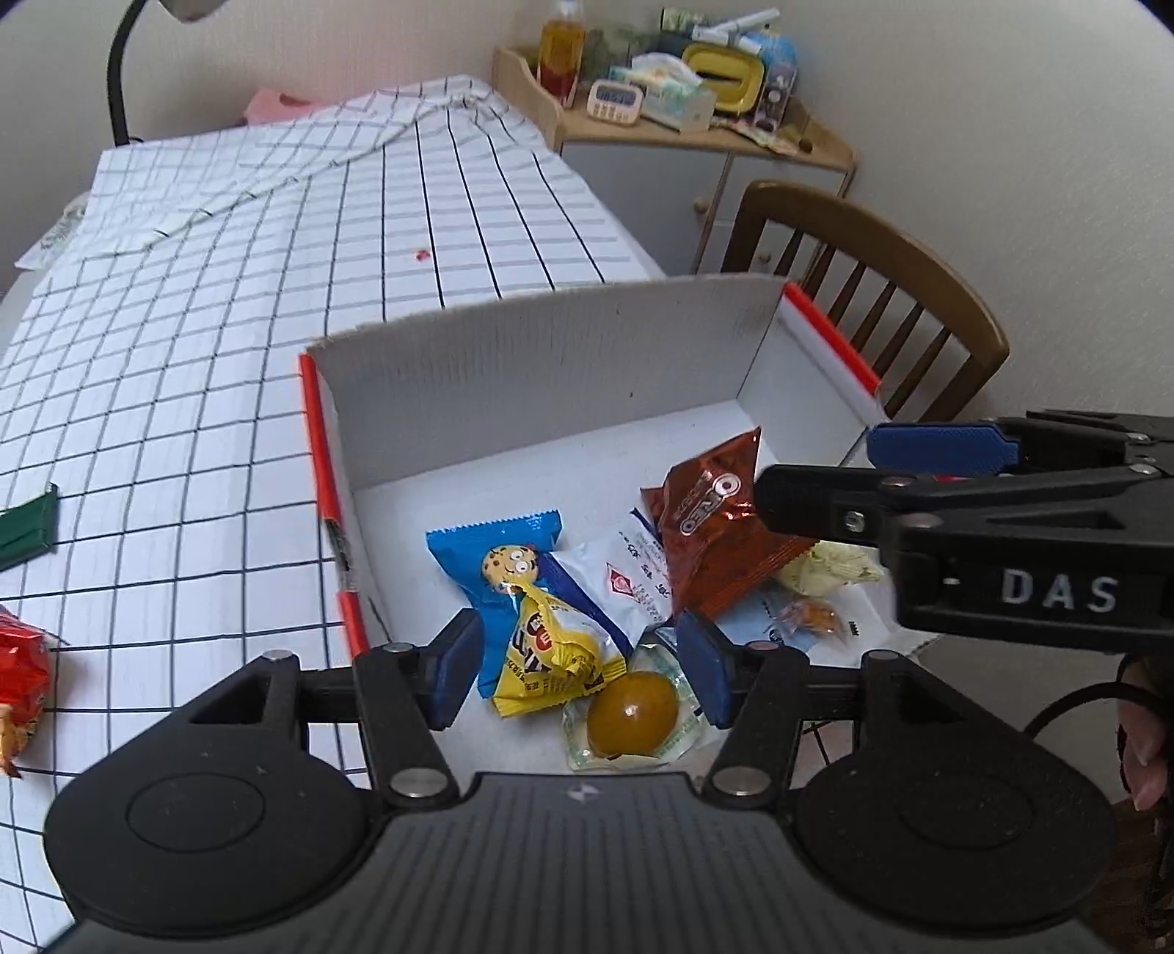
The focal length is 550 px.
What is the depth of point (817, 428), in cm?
31.7
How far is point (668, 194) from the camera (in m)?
0.767
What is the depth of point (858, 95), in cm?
74.3
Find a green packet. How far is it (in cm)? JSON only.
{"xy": [650, 657], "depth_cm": 25.2}
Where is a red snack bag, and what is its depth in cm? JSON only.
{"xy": [719, 548], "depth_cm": 25.3}
